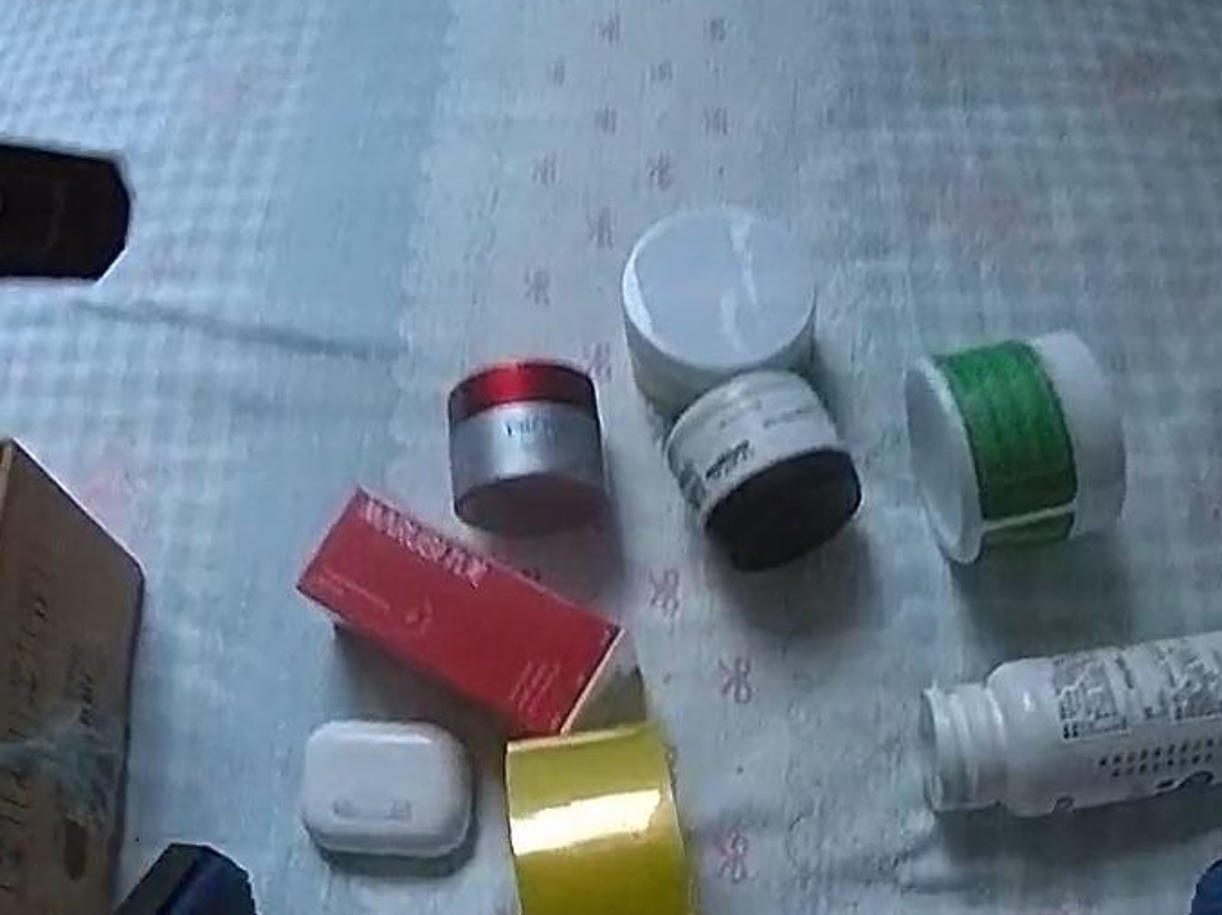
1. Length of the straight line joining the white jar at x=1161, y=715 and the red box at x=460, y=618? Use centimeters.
Around 21.0 cm.
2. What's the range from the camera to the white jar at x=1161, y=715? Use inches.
Around 11.9 in.
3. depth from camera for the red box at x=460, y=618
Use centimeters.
Around 32.7 cm.
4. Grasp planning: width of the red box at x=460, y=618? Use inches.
Around 1.6 in.
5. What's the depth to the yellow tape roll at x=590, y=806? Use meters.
Around 0.260 m.
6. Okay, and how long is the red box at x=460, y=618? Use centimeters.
Around 10.7 cm.
